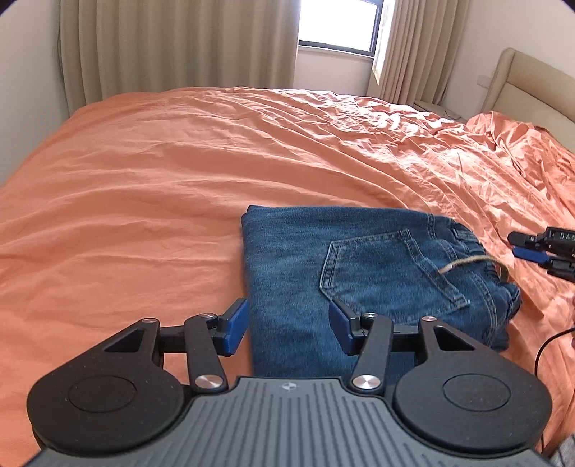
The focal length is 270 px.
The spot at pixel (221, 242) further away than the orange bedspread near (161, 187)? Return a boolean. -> false
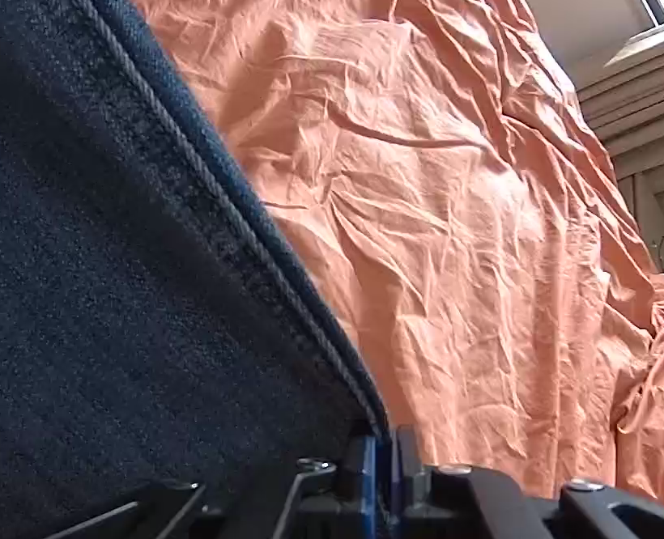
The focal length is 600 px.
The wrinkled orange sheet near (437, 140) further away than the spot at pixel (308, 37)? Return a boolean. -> true
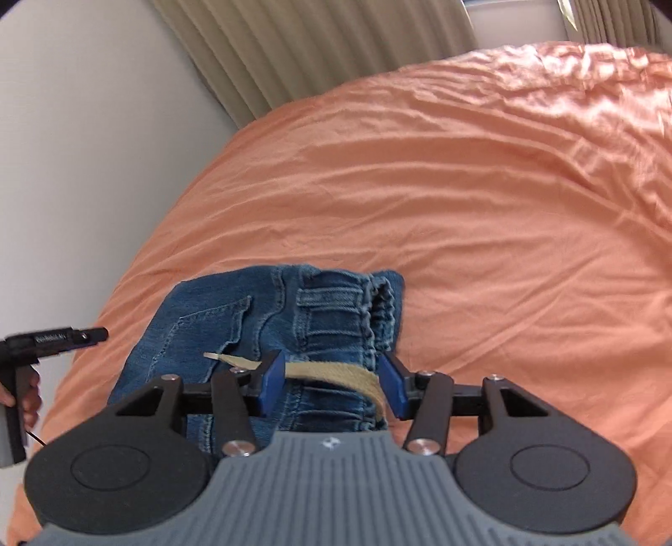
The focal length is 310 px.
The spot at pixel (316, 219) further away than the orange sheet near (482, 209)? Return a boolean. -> true
